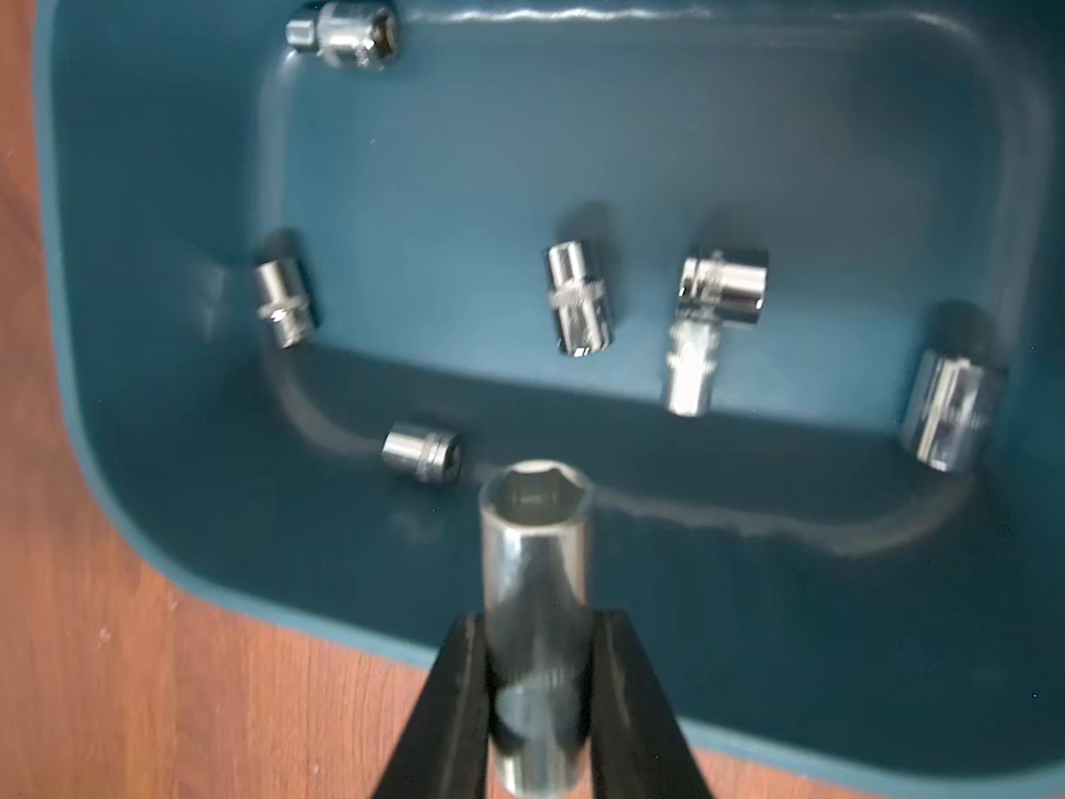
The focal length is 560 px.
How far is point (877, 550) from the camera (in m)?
0.155
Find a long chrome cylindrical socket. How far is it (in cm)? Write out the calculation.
Position in the image: (539, 496)
Edge pixels: (485, 631), (590, 631)
Size in the image = 590 - 485 = 105 px
Real size ~ 1.5 cm
Depth = focal length * real size / size in the image = 560 * 1.5 / 105 = 8.0 cm
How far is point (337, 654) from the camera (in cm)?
21.8
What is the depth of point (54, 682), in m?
0.259
